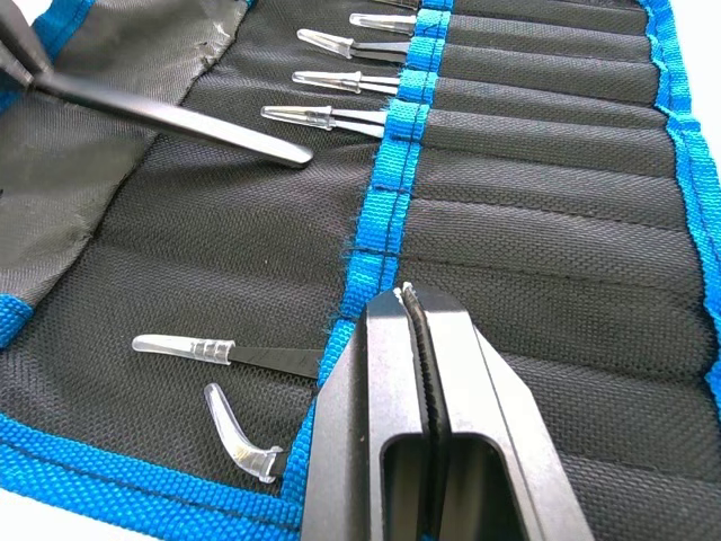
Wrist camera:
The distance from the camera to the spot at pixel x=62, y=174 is 12.4 cm.
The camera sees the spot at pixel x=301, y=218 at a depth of 11.7 cm.
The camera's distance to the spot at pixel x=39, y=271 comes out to 10.8 cm.
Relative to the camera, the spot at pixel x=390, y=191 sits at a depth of 12.0 cm.
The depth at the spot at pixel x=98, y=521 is 8.1 cm.
